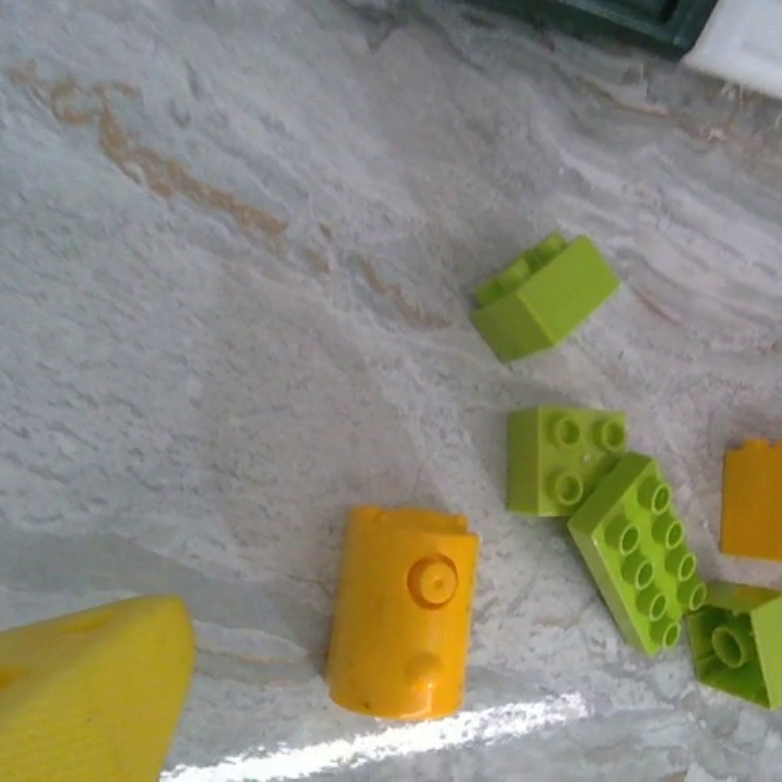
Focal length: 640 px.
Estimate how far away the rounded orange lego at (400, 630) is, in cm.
15.2
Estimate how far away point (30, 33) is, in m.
0.156
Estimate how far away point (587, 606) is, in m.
0.207
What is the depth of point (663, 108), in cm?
25.0
